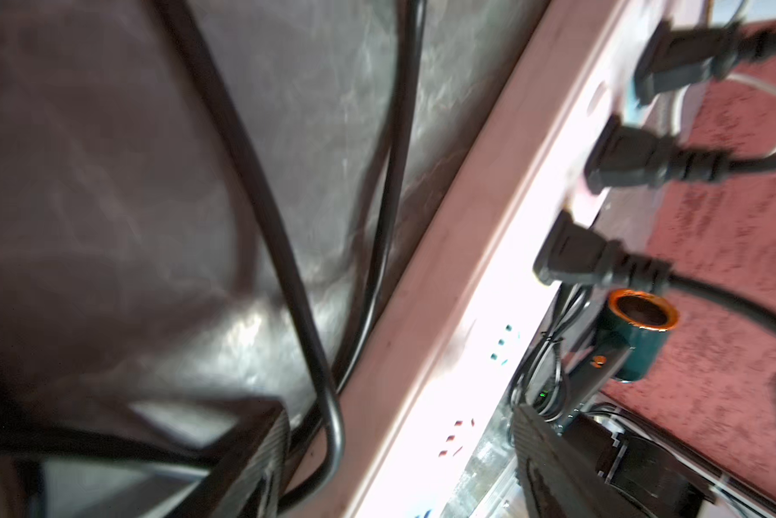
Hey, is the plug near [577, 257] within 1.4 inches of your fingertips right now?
No
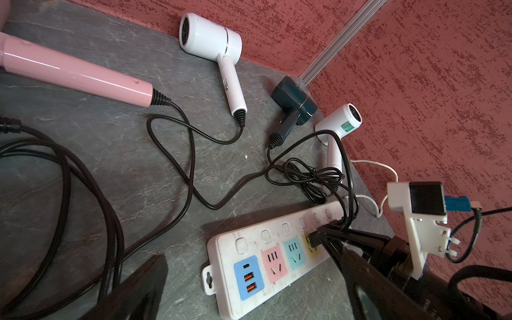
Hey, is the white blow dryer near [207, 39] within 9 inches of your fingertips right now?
No
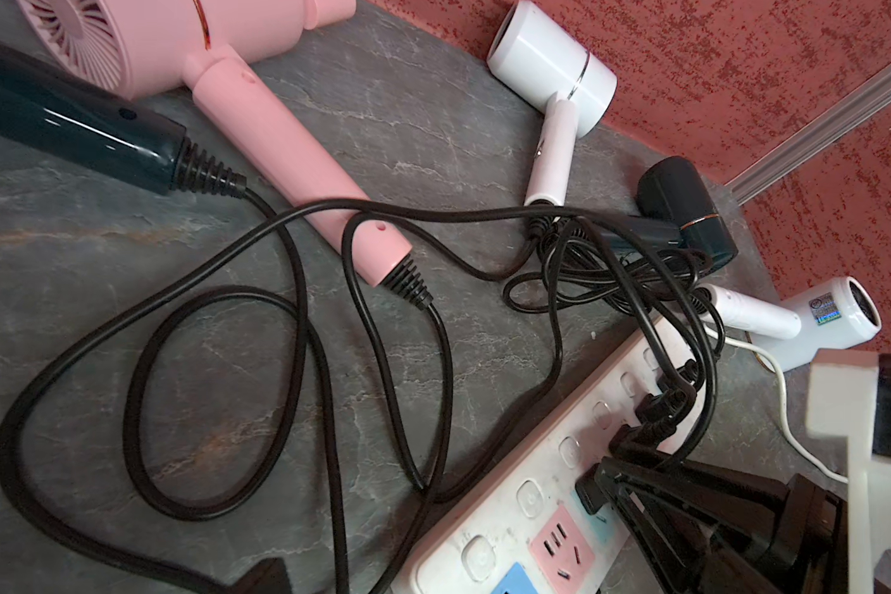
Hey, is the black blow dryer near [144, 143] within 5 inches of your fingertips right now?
No
